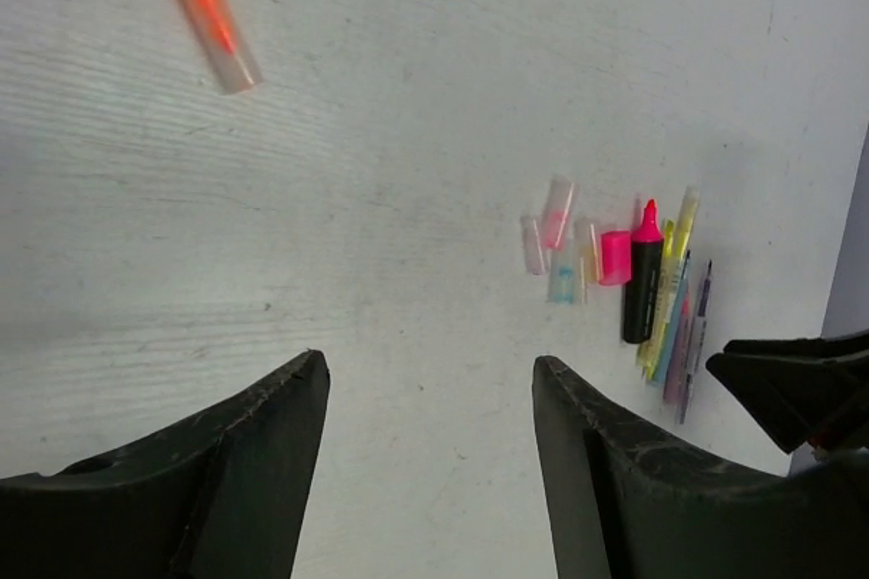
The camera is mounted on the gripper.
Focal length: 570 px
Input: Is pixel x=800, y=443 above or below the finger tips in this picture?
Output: below
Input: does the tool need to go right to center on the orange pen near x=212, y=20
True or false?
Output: false
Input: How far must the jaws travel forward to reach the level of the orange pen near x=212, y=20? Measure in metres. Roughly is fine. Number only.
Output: 0.11
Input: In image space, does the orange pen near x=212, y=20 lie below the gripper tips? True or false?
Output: false
